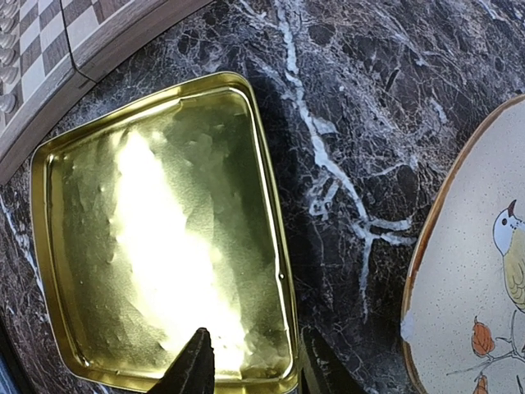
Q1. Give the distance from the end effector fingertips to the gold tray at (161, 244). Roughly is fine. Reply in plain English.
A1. Estimated at 8 cm.

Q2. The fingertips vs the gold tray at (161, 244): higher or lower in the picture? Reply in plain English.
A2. The fingertips are lower in the picture.

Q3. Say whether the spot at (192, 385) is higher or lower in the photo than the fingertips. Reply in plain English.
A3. The spot at (192, 385) is lower in the photo.

